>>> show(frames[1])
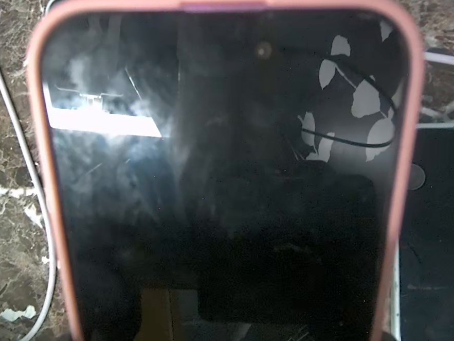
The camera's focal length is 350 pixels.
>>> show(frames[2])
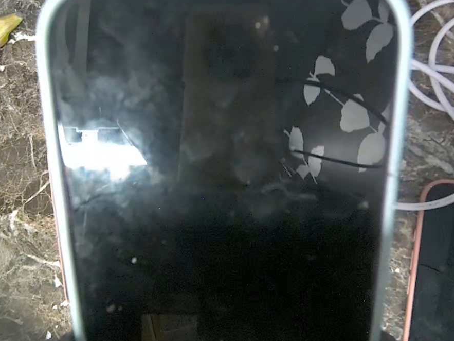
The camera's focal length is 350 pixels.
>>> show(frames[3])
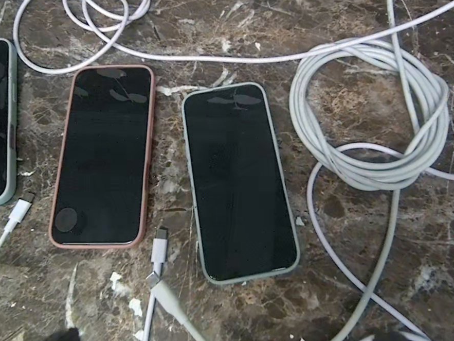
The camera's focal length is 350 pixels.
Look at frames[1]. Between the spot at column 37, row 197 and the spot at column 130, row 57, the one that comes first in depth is the spot at column 130, row 57.
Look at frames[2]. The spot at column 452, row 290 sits 212 mm from the camera.
